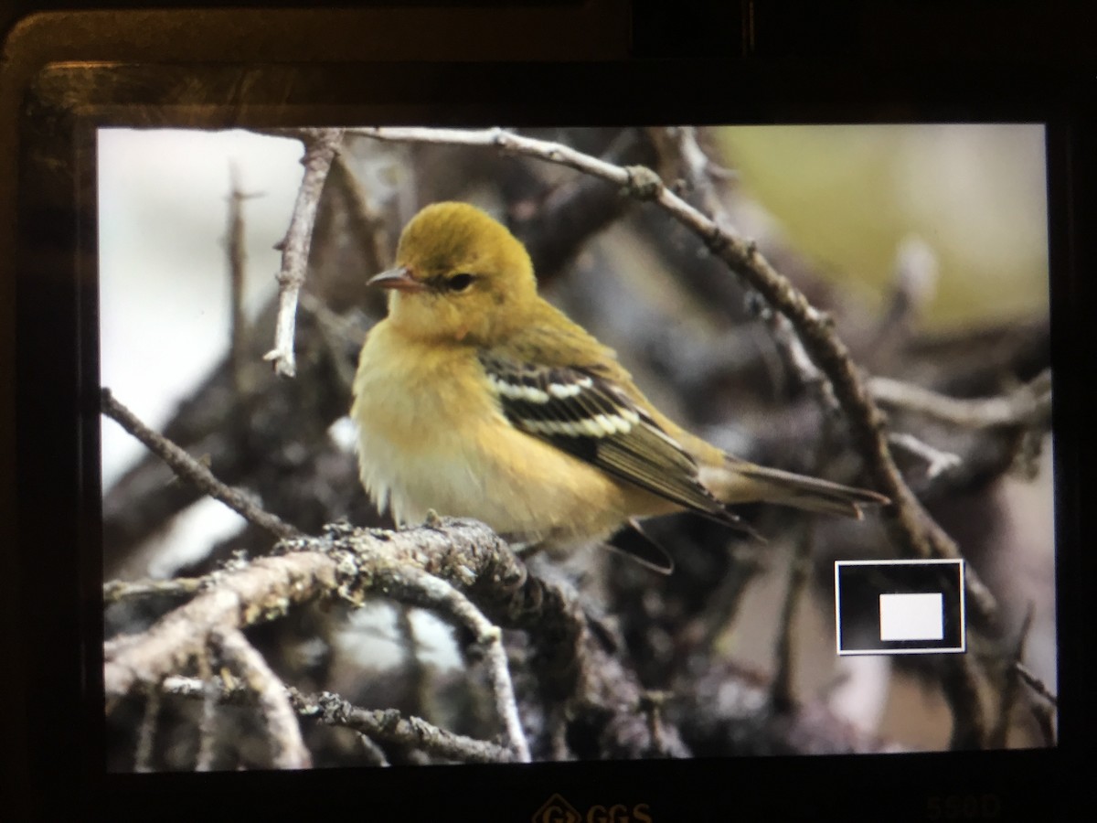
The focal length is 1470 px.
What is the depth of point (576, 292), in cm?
9.9
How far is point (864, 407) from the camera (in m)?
0.099
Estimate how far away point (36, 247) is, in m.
0.095
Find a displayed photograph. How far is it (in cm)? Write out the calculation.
Location: (576, 445)
Endpoints: (102, 452), (1049, 439)
Apparent size = sqrt((1049 - 102)^2 + (452 - 439)^2) = 947 px
Physical size ≈ 6.3 cm
Depth = focal length * physical size / apparent size = 1470 * 6.3 / 947 = 9.8 cm
